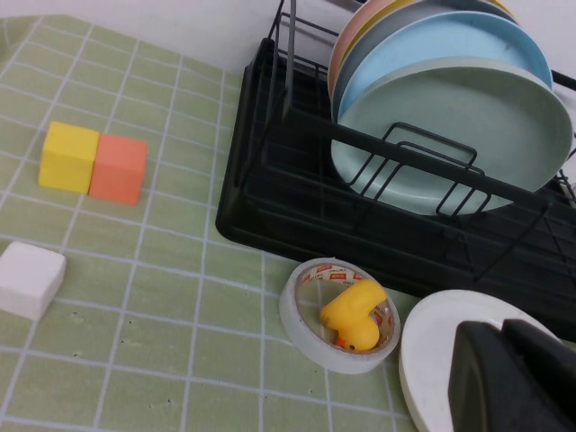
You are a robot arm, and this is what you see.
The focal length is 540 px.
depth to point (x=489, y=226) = 0.588 m
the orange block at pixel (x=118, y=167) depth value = 0.425 m
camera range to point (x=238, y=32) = 0.661 m
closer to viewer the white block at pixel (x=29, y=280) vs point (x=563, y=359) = point (x=563, y=359)
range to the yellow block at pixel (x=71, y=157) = 0.413 m
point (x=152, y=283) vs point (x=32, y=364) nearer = point (x=32, y=364)
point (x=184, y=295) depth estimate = 0.406 m
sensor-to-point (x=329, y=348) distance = 0.396 m
